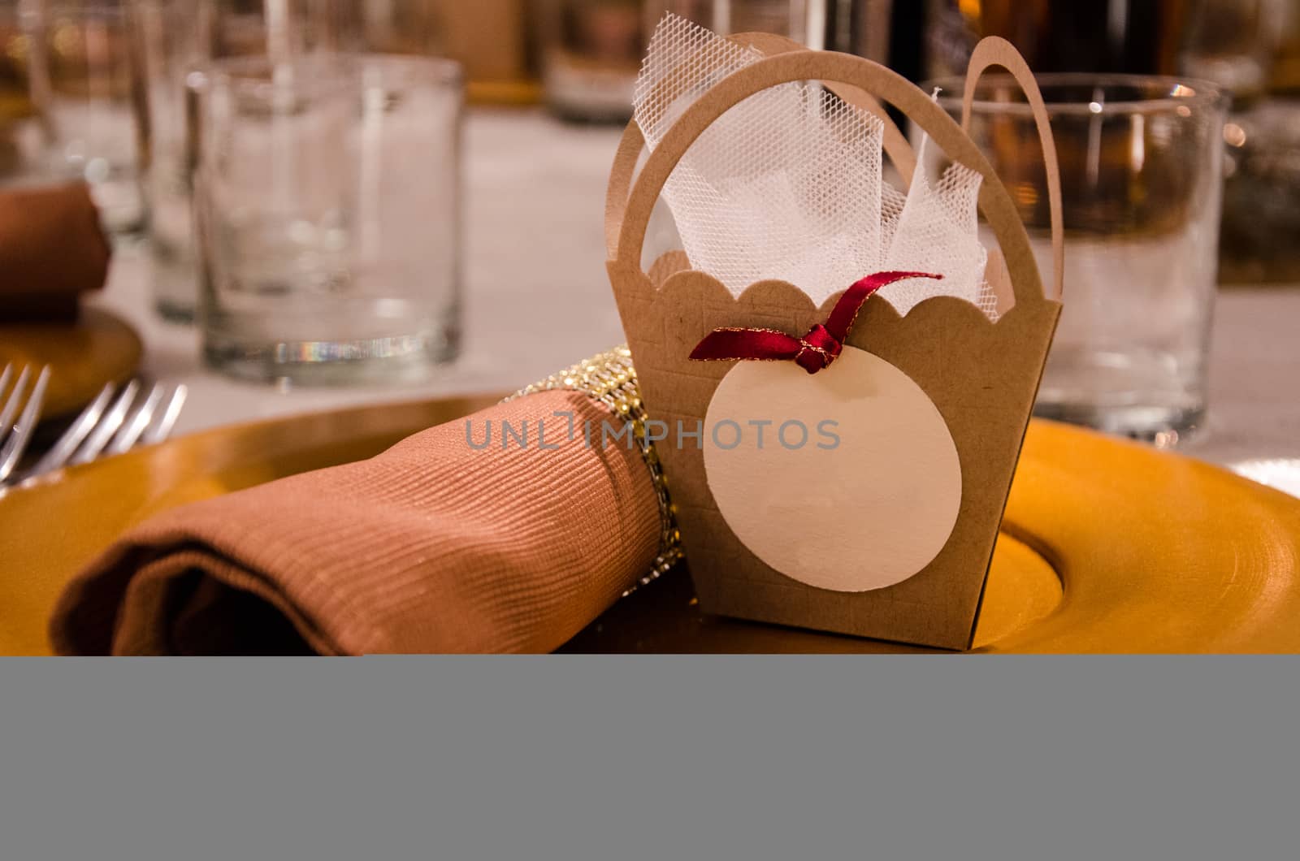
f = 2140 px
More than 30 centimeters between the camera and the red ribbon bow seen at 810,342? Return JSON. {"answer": true}
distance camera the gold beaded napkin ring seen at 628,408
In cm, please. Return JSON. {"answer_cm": 46.5}
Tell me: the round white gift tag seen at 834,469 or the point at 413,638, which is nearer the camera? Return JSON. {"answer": "point at 413,638"}
